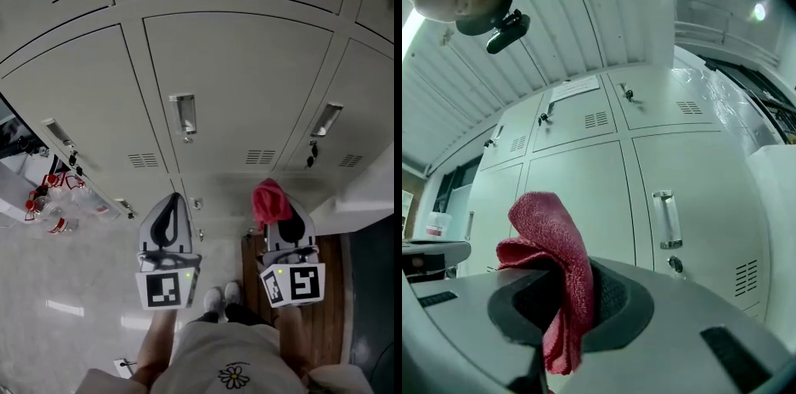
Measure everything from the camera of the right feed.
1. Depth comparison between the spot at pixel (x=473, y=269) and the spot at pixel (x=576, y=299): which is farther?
spot at pixel (x=473, y=269)
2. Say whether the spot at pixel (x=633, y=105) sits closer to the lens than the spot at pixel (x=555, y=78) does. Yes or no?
Yes.
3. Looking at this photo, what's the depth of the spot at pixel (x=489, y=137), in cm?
153.9
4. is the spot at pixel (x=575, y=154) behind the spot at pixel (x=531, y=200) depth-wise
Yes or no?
Yes.
